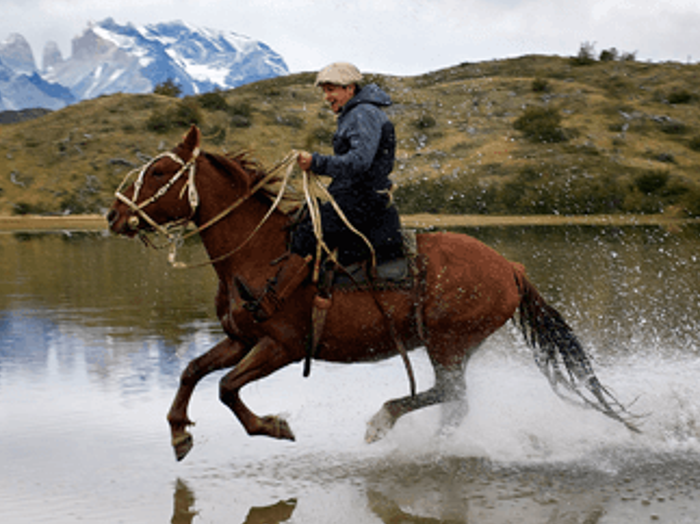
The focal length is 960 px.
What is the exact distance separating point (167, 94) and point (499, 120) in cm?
2766

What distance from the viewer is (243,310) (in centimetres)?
662

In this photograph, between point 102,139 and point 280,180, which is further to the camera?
point 102,139

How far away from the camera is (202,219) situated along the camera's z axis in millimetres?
6659

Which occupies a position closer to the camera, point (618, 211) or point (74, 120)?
point (618, 211)

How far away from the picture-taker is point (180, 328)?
13.2 metres

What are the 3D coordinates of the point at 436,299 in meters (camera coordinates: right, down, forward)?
(0.63, 0.28, 6.96)

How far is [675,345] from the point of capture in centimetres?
1144

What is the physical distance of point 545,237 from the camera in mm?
33336

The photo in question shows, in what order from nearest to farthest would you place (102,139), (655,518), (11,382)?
(655,518) → (11,382) → (102,139)

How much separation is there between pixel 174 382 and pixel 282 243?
126 inches

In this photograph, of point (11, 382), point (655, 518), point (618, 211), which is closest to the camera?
point (655, 518)

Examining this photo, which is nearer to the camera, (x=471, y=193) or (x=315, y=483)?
(x=315, y=483)

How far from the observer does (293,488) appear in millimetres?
6153

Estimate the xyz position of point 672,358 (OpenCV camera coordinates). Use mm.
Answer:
(3572, 1068, 10555)

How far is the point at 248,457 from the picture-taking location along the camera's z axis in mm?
6917

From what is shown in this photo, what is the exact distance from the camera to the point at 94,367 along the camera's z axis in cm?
1026

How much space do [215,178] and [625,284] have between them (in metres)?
13.1

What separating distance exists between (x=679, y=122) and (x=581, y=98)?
7967mm

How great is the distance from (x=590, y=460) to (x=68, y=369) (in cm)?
575

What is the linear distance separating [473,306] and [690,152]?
52.9 metres

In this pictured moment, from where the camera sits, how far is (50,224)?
152ft

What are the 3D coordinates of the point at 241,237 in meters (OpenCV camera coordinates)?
(-0.76, -0.17, 6.73)
